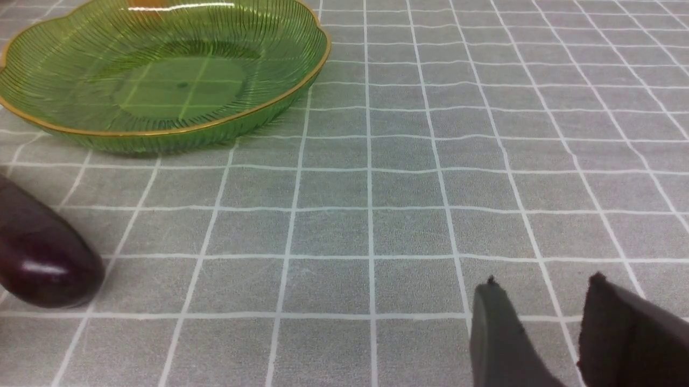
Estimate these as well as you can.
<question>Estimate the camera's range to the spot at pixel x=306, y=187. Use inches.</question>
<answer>~12.4 in</answer>
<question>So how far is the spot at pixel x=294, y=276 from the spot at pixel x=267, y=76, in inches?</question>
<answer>~8.5 in</answer>
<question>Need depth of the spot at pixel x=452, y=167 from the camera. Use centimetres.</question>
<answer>~33.0 cm</answer>
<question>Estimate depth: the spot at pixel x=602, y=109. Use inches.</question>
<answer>~15.1 in</answer>
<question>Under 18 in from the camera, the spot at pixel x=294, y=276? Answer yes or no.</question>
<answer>Yes</answer>
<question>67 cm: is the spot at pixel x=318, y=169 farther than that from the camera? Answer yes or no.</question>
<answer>No</answer>
